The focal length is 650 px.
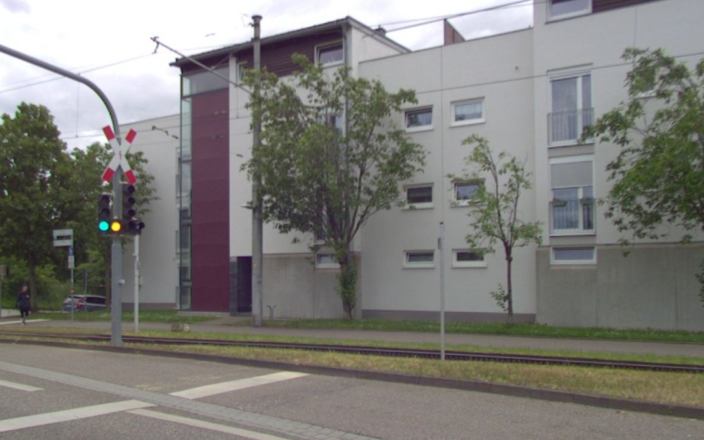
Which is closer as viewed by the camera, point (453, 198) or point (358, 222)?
point (453, 198)

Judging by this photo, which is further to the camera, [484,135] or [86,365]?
[484,135]

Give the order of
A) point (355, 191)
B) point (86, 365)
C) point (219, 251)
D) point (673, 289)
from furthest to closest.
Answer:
point (219, 251), point (355, 191), point (673, 289), point (86, 365)

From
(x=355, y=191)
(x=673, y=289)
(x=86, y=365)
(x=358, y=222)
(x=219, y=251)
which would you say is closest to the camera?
(x=86, y=365)

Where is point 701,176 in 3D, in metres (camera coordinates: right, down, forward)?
(7.95, -0.95, 16.21)

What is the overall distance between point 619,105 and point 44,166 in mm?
24134

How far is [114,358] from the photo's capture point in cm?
1186

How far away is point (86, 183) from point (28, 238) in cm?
506

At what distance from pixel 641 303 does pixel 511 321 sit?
12.6 ft

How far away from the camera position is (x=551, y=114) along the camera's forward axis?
2157cm

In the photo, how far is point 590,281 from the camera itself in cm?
2055

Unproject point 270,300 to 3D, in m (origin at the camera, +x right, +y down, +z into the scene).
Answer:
(-3.24, 3.08, 25.38)

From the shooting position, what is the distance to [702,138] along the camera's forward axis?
1801 cm

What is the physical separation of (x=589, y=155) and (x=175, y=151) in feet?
62.9

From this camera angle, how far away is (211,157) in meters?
27.4

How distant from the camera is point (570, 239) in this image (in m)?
21.0

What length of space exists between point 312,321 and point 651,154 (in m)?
12.1

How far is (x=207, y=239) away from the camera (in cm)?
2720

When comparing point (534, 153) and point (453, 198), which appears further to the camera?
point (534, 153)

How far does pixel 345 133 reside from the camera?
24.4 m

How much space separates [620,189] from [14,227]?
80.2 ft

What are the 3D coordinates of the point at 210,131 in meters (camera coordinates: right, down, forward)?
(-6.07, -3.67, 27.48)

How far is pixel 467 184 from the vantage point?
23205 millimetres
